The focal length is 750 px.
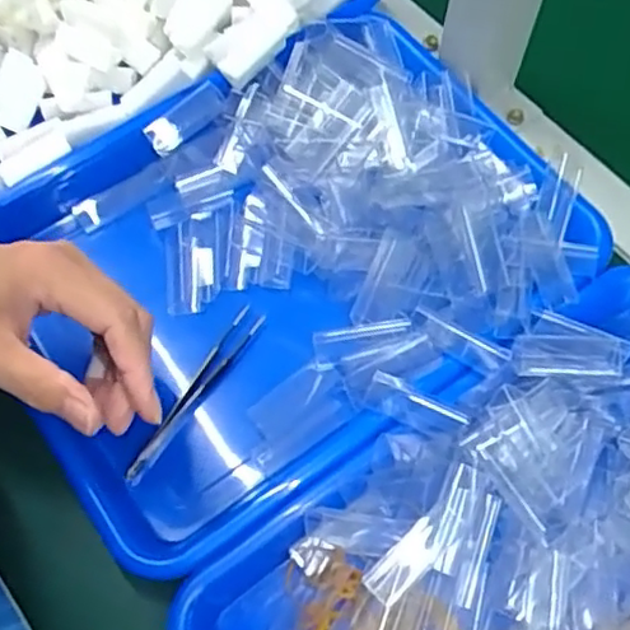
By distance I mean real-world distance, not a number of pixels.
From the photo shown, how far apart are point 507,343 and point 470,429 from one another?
0.171 ft

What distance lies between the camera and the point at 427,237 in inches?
16.63

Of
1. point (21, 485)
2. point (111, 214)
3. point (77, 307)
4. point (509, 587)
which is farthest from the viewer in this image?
point (111, 214)

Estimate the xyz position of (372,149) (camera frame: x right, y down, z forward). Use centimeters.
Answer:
(3.4, -9.7, 44.0)

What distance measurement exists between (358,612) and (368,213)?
0.214m

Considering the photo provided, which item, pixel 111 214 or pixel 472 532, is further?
pixel 111 214

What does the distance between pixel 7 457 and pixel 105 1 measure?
30.5 cm

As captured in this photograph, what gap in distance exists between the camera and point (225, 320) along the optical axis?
441 mm

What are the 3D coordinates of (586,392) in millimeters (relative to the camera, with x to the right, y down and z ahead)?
(140, 40, 386)

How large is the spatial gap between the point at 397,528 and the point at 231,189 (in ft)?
0.741

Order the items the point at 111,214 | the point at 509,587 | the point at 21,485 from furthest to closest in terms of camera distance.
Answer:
the point at 111,214 > the point at 21,485 > the point at 509,587

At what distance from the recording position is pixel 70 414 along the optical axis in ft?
1.055

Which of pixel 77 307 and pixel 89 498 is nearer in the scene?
pixel 77 307

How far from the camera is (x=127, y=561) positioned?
0.362m

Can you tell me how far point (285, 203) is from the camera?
446 millimetres

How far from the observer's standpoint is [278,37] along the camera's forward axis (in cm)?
48.1

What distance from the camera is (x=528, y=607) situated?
359 millimetres

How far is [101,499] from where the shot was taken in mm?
379

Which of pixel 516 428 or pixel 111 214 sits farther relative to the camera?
pixel 111 214

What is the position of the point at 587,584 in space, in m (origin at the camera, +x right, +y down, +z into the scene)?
(0.130, 0.129, 0.356)

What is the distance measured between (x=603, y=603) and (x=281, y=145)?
0.992 ft

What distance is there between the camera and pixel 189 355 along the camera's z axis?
1.430 ft

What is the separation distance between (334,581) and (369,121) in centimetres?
25.8
